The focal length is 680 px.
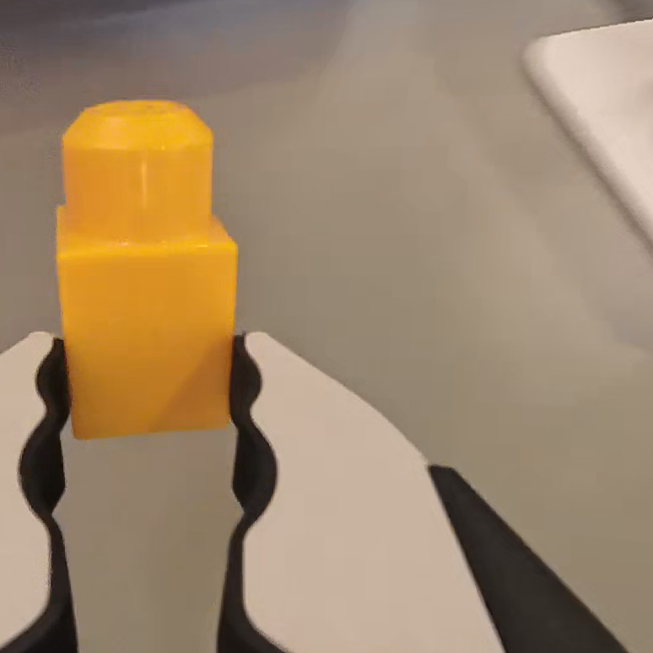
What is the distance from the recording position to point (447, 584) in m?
0.079

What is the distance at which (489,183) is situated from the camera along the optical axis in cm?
39.9

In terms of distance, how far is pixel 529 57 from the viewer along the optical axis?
46.4 cm

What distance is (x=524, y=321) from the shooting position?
35.9 cm

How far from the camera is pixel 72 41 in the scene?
342mm

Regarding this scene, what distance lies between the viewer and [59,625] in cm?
6.4

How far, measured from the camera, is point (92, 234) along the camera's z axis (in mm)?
114
